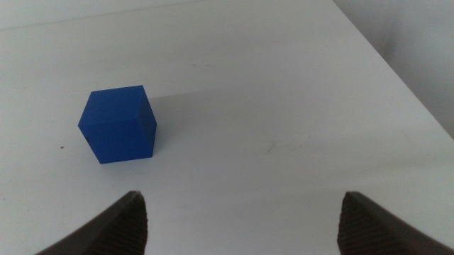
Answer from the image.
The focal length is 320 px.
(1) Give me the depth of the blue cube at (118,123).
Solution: Around 276 millimetres
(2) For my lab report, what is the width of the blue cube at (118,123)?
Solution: Around 75 millimetres
